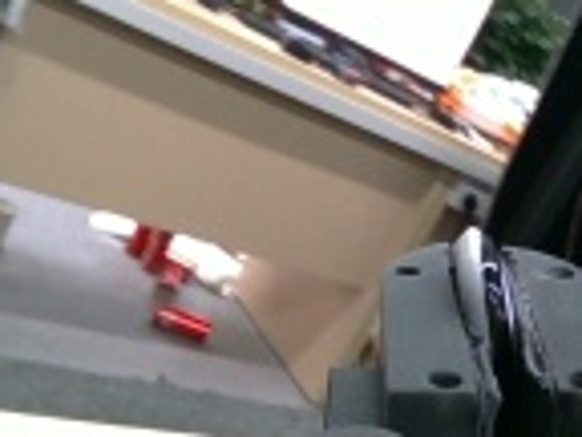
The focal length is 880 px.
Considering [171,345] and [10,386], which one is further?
[171,345]

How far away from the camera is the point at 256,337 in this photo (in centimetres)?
237.9

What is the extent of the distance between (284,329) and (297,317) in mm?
58

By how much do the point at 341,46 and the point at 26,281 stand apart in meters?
0.91

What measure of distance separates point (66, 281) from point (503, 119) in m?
1.16

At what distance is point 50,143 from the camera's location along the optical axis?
1.59 meters

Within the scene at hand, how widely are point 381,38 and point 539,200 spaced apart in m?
0.72

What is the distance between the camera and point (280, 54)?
68.42 inches

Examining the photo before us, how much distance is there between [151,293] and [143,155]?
2.407ft

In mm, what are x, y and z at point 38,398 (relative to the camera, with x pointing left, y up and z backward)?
(466, -338, -1681)

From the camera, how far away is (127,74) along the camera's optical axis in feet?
5.21

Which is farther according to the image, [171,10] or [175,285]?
[175,285]

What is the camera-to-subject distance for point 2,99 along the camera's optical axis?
1.52 metres

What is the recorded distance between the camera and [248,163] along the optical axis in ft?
5.83

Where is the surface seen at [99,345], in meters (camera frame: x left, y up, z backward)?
(0.413, -0.281, -1.961)

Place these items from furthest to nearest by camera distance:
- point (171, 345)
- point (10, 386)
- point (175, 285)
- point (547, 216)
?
point (175, 285) > point (171, 345) > point (10, 386) > point (547, 216)

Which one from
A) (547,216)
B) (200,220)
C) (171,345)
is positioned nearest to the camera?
(547,216)

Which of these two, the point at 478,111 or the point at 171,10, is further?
the point at 478,111

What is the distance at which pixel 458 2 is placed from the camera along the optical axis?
2.16 m

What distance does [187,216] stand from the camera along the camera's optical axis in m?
1.78

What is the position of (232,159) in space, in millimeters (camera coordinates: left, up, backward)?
(109, 113, -1759)

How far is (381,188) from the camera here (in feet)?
6.38

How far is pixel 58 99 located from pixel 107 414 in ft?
1.99
